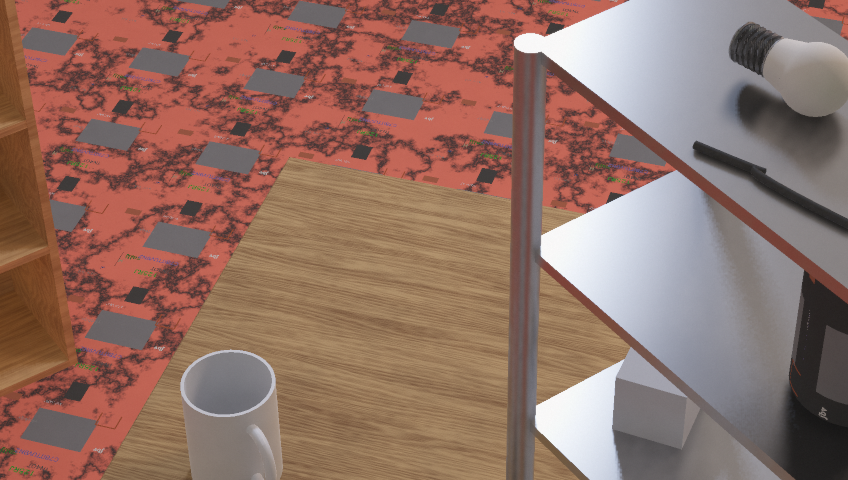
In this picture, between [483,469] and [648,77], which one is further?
[483,469]

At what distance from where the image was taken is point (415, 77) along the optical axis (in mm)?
3435

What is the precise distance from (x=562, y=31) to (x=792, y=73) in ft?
0.505

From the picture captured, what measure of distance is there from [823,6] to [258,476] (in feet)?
6.832

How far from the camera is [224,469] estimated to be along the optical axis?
176.4 centimetres

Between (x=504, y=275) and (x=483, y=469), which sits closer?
(x=483, y=469)

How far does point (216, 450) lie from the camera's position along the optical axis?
5.742ft

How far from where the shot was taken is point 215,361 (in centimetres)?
178.4

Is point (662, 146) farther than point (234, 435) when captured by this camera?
No

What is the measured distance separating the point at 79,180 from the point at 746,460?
6.637 ft

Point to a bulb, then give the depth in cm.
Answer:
(794, 68), 113.3 cm

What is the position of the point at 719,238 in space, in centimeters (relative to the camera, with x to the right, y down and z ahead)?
(19.1, -0.1, 131.7)

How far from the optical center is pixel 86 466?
2775 mm

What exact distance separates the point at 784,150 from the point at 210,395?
80.0 cm

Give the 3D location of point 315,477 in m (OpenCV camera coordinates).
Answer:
(-0.096, 0.211, 1.814)

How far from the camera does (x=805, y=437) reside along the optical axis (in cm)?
118.4

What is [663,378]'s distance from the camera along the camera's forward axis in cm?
137.3

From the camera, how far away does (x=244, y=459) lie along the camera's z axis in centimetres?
175.9
